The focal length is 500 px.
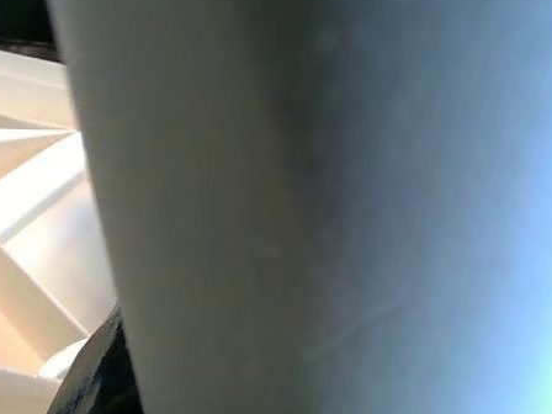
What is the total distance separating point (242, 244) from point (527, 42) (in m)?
0.033

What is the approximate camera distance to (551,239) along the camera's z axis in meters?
0.053

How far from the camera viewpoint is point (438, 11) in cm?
4.4

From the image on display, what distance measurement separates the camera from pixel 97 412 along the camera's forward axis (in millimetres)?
61

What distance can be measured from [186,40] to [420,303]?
3.6 centimetres

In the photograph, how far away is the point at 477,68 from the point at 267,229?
25 mm

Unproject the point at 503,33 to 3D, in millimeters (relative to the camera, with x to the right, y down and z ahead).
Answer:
(20, -16, 45)

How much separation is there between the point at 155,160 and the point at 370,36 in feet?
0.087

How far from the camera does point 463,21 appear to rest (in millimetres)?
44

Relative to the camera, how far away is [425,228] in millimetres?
51

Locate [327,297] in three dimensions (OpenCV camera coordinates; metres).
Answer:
(0.006, 0.010, 0.054)

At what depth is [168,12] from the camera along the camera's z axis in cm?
4.6

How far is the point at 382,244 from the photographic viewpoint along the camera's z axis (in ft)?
0.168

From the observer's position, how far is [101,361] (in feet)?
0.217

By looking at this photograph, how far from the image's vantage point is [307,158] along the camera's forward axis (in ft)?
0.158

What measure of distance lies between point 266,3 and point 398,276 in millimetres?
30

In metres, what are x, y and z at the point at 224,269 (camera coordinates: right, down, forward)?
(-0.006, 0.007, 0.055)
